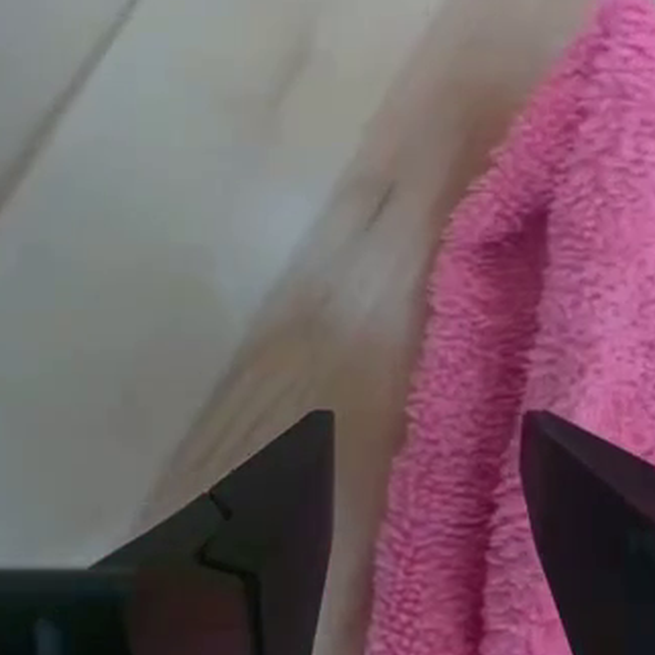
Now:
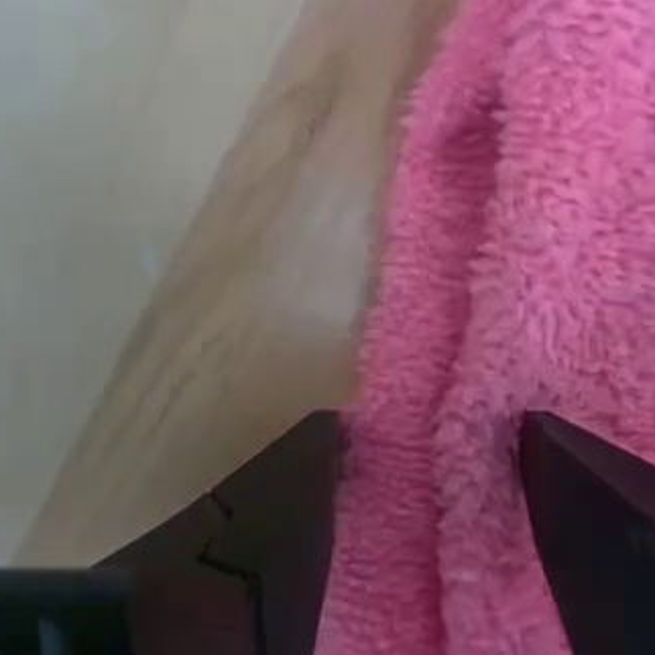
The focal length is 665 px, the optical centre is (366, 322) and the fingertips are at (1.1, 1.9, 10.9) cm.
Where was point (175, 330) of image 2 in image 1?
[251, 382]
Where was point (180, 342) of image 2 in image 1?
[253, 393]
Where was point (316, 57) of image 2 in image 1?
[379, 161]
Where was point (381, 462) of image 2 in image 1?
[429, 506]
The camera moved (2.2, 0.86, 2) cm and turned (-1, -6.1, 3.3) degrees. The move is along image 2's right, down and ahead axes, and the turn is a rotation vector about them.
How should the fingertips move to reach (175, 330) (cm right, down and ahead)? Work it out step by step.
Same point in image 1: (251, 382)
Lens distortion: small
Corrected for the turn = (251, 382) rotated by (1, 6.1, -3.3) degrees = (326, 374)
Disparity in x = 326 - 175 = 151 px
Pixels from centre = 326 - 366 = -40 px
Depth = (focal length · move right - pixels from centre · move ahead) / disparity = (665 · 2.2 - (-40) · 2) / 151 = (1463 - (-80)) / 151 = 1543 / 151 = 10.2 cm
Right of the camera = (x - centre x) · depth / focal length = (175 - 366) · 10.2 / 665 = -2.9 cm
Down from the camera = (y - centre y) · depth / focal length = (330 - 322) · 10.2 / 665 = 0.1 cm
From the fingertips = (right, down, depth) - fingertips = (-2.9, 0.1, 10.2) - (1.1, 1.9, 10.9) = (-4.0, -1.8, -0.7) cm
Would the fingertips close on that exact spot? no
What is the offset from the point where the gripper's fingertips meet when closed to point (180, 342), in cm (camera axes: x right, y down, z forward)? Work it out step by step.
Same point in image 1: (253, 393)
Lens distortion: small
Corrected for the turn = (253, 393) rotated by (1, 6.1, -3.3) degrees = (329, 385)
Disparity in x = 329 - 180 = 149 px
Pixels from centre = 329 - 366 = -37 px
Depth = (focal length · move right - pixels from centre · move ahead) / disparity = (665 · 2.2 - (-37) · 2) / 149 = (1463 - (-74)) / 149 = 1537 / 149 = 10.3 cm
Right of the camera = (x - centre x) · depth / focal length = (180 - 366) · 10.3 / 665 = -2.9 cm
Down from the camera = (y - centre y) · depth / focal length = (342 - 322) · 10.3 / 665 = 0.3 cm
From the fingertips = (right, down, depth) - fingertips = (-2.9, 0.3, 10.3) - (1.1, 1.9, 10.9) = (-4.0, -1.6, -0.6) cm
Would the fingertips close on that exact spot? maybe
